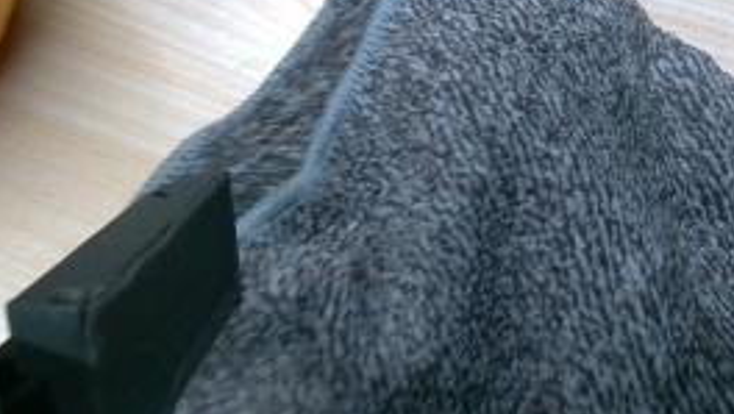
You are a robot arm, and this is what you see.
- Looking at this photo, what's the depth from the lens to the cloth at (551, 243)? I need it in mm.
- approximately 106 mm
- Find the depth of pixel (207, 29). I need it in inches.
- approximately 6.8 in
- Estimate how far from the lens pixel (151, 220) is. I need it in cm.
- approximately 7.8 cm
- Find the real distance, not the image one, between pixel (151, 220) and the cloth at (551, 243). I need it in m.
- approximately 0.065 m
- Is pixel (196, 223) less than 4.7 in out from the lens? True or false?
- true
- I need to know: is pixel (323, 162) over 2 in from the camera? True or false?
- true
